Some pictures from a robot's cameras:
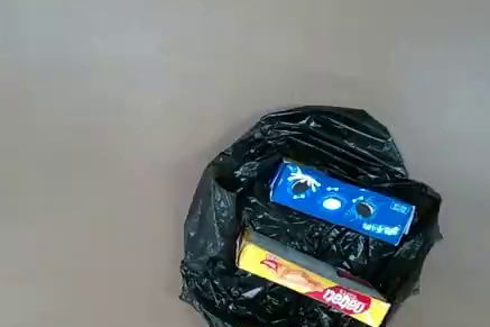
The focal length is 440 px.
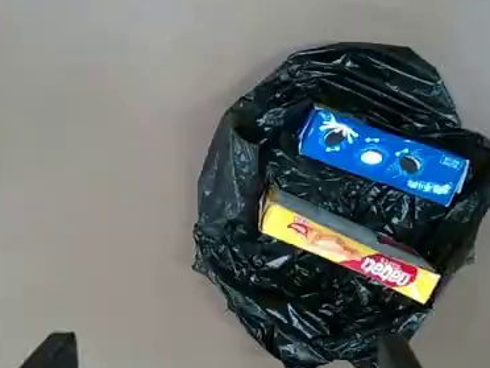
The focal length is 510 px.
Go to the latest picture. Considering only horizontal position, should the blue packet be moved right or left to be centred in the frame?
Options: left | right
left
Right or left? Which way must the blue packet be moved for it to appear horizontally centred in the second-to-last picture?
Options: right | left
left
